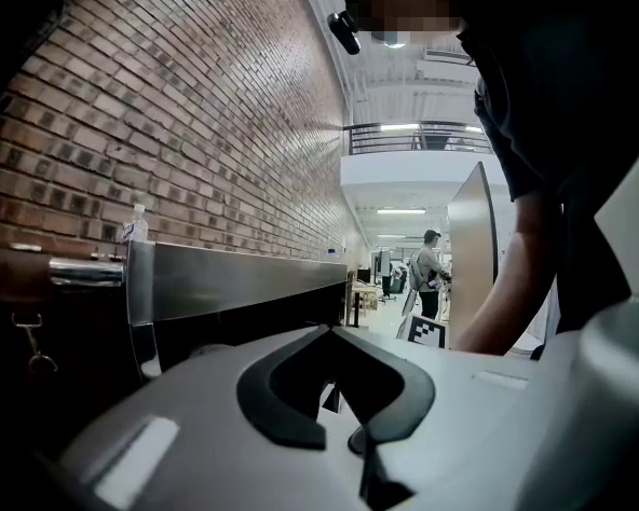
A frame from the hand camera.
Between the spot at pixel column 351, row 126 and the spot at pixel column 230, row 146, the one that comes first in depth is the spot at pixel column 230, row 146.
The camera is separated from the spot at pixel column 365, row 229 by 5.04 m.
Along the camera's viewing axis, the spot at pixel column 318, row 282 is 0.48 m out.
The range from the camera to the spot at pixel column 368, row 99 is 3.20 m.
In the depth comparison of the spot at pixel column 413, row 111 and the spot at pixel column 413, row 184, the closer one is the spot at pixel column 413, row 184.
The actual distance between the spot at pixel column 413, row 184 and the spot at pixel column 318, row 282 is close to 2.85 m.
